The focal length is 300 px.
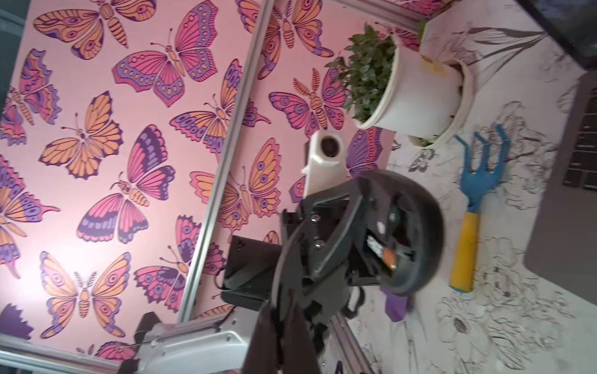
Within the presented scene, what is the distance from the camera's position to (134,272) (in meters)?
0.767

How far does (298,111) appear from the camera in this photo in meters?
0.760

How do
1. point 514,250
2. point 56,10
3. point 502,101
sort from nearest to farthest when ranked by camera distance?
point 514,250, point 502,101, point 56,10

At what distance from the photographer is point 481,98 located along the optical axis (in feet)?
1.607

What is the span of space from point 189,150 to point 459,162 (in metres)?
0.592

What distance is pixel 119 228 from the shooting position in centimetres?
74.4

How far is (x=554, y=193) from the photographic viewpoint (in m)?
0.346

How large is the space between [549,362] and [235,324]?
33.1cm

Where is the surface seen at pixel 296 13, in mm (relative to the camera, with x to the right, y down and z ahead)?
(-6, -413, 719)

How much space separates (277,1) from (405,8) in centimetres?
32.2

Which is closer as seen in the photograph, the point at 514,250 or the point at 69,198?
the point at 514,250

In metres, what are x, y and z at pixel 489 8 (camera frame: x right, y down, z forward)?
(0.328, -0.289, 0.509)

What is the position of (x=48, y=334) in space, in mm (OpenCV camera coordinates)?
(-639, 346, 753)

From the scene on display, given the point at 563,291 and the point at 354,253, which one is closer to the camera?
the point at 354,253

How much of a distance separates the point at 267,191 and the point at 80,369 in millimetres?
617

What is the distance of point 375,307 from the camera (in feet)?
2.174

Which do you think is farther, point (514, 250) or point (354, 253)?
point (514, 250)

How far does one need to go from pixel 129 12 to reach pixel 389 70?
2.061 feet

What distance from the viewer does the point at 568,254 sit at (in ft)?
1.064

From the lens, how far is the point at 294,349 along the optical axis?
3.10 inches

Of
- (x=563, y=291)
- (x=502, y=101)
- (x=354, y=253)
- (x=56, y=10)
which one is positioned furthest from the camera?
(x=56, y=10)

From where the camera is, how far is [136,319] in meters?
0.787

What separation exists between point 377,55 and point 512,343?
40.7cm
